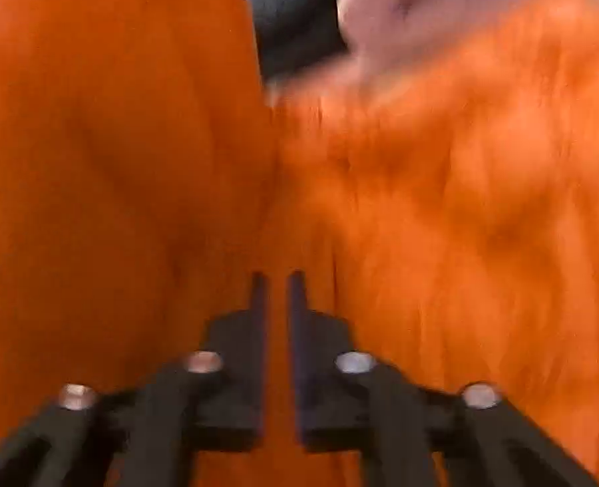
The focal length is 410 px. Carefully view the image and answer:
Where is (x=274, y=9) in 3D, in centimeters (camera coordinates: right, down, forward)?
(-2.2, -22.0, 34.2)

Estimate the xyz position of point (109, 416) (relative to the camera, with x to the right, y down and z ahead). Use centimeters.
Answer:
(-4.0, 3.9, 7.6)

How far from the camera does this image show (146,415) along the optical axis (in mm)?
70

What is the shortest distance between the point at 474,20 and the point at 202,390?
0.29 m

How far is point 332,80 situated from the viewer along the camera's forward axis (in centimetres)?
34.0

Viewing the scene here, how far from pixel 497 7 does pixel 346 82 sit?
5.65 inches

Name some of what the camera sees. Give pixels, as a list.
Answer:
- jacket (507, 222)

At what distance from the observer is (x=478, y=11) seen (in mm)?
242

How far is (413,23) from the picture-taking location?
0.27m

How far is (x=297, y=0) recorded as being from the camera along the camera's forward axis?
0.33 meters

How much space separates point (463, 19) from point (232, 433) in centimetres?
29.6

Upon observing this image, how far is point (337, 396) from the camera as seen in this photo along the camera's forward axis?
0.08 meters

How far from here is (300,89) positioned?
1.183 ft

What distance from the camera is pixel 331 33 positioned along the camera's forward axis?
1.105 feet
